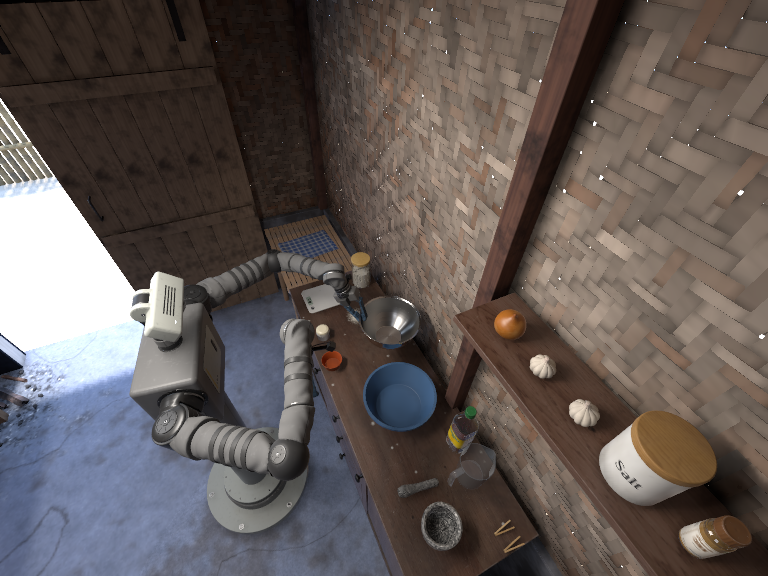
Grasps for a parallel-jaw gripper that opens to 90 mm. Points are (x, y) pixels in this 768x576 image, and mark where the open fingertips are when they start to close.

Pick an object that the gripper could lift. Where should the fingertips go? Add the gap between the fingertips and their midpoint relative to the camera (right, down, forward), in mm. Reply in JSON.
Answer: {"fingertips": [[703, 511], [738, 560]], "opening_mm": 64, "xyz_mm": [510, 374, 544]}

